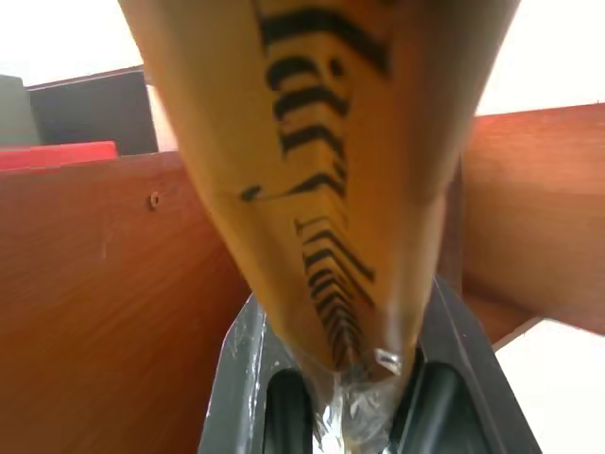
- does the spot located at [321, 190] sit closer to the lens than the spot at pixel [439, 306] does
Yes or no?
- Yes.
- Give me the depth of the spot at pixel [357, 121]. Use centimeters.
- 4.0 cm.
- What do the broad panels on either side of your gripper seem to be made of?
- Wood
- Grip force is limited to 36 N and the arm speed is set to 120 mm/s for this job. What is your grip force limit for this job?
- 36 N
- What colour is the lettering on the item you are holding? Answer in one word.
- Black
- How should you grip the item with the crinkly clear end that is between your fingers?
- Gently, without crushing it
